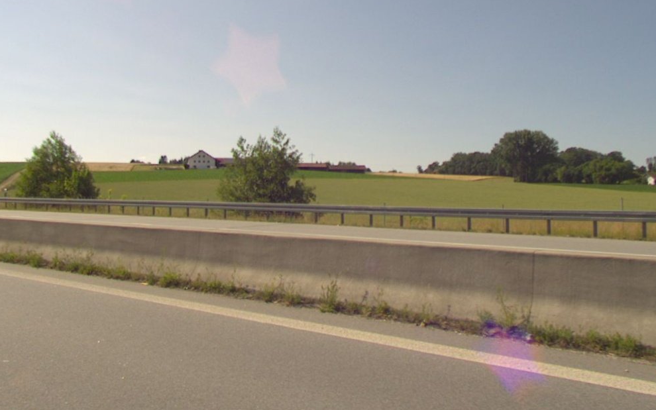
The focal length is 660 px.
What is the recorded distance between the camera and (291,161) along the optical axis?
33574 mm

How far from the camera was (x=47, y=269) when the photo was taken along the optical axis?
11503 mm

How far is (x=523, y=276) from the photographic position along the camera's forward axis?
658 centimetres

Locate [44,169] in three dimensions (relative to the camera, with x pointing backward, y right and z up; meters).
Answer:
(-47.82, -21.04, 2.60)

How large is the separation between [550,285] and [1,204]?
43.6m

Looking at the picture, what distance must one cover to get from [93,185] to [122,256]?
38419 millimetres

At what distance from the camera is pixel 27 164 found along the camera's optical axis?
1886 inches

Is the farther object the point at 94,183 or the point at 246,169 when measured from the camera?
the point at 94,183

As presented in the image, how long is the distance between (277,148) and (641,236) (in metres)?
18.5

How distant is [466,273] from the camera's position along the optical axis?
6992mm

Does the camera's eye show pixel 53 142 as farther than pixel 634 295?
Yes

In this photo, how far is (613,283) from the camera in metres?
6.10

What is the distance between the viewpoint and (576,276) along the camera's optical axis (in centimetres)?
628

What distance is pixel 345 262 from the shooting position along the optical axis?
7909 millimetres

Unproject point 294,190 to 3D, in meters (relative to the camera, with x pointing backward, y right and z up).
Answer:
(-32.94, -1.72, 0.73)

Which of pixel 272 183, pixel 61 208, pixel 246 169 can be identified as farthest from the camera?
pixel 61 208

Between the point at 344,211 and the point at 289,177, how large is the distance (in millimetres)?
9183

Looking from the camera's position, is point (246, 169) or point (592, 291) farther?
point (246, 169)

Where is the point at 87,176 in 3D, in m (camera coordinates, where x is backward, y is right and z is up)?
(-45.03, -16.67, 1.91)

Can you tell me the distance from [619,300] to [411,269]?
6.85ft

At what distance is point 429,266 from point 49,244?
802cm

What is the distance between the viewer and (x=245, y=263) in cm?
895

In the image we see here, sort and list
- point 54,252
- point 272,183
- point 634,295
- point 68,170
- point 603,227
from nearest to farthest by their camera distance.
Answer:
point 634,295
point 54,252
point 603,227
point 272,183
point 68,170
